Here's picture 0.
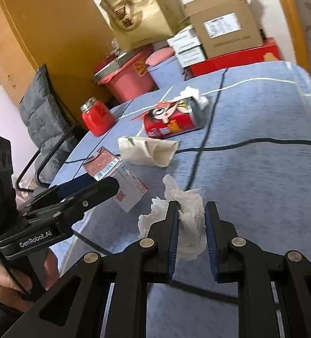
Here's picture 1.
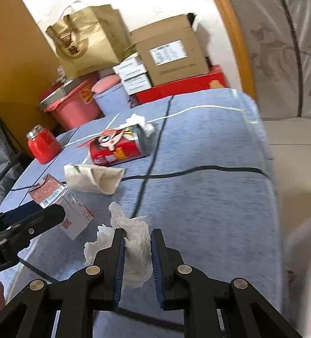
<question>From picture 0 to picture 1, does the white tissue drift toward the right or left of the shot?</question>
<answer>left</answer>
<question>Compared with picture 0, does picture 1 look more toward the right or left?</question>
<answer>right</answer>
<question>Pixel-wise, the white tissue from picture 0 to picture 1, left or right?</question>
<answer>left</answer>
